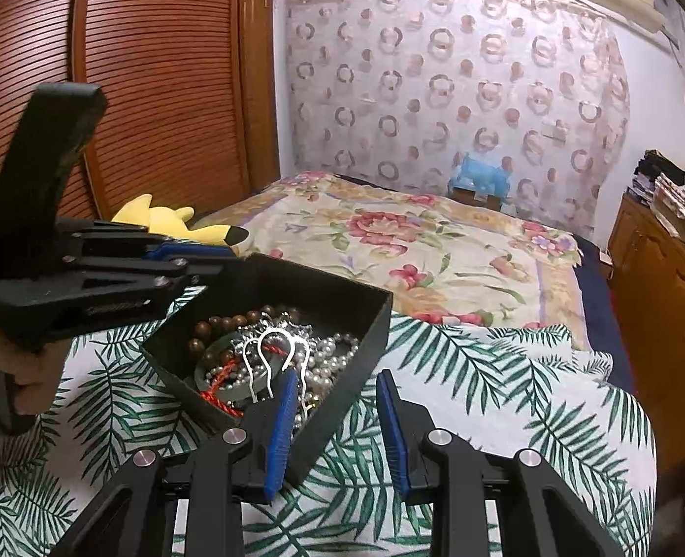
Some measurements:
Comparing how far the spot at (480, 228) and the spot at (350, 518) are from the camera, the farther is the spot at (480, 228).
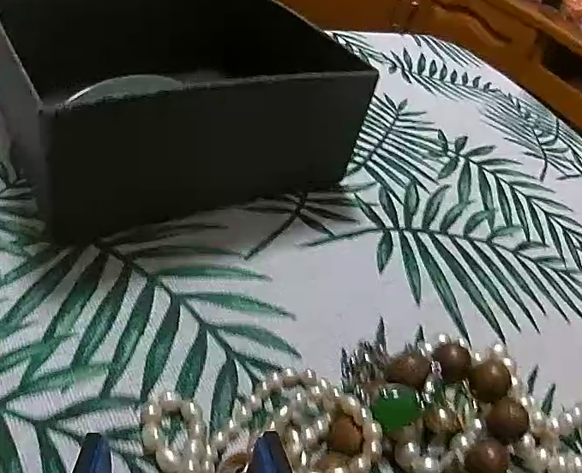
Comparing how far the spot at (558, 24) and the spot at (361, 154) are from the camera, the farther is the spot at (558, 24).
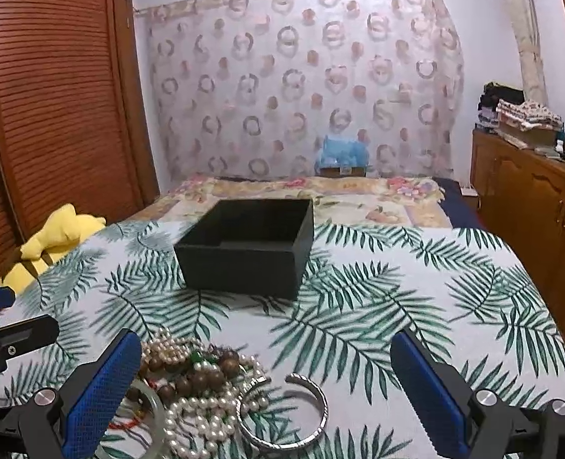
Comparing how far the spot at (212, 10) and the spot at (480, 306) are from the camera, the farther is the spot at (212, 10).
